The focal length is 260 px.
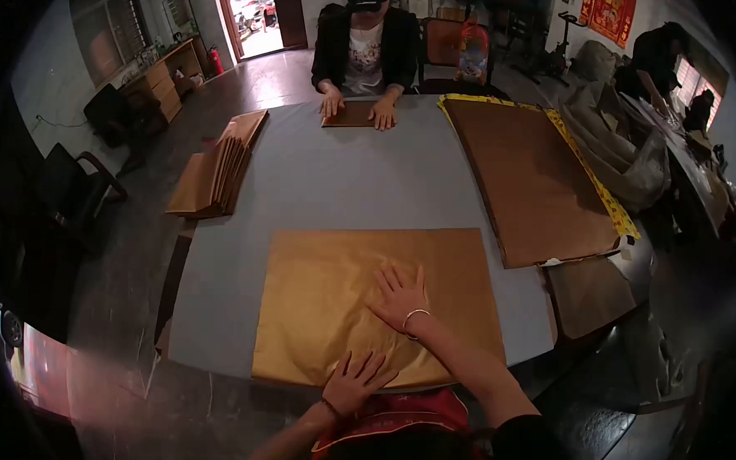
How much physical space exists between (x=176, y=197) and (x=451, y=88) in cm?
133.3

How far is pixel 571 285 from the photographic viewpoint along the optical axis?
48.5 centimetres

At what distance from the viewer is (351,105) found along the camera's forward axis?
0.834 m

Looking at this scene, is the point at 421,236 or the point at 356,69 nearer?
the point at 421,236

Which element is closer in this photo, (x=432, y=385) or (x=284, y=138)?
(x=432, y=385)

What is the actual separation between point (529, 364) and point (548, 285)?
1.840 ft

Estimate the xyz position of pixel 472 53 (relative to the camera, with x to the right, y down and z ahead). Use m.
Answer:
(0.514, -0.870, 0.956)

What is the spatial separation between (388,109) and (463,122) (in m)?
0.267

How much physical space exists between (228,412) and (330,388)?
828mm

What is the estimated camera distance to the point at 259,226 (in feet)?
1.972

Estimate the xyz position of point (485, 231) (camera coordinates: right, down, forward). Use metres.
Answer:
(0.286, 0.004, 0.579)

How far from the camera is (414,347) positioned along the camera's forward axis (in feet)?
1.473

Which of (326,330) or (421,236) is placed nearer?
(326,330)

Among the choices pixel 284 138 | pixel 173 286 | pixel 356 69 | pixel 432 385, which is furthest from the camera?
pixel 356 69

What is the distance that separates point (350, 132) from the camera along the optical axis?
78.3 cm

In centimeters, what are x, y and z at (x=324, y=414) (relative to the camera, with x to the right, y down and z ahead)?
(-7.9, 32.9, 36.1)

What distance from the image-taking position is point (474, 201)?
2.022 ft

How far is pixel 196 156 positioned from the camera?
27.22 inches

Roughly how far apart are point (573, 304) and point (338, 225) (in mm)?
631

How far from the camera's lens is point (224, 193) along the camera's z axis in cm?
60.4

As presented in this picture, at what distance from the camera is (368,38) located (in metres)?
0.790

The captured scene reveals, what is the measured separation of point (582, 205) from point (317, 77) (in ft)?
3.677

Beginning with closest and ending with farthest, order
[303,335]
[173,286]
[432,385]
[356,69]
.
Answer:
[432,385] < [303,335] < [173,286] < [356,69]
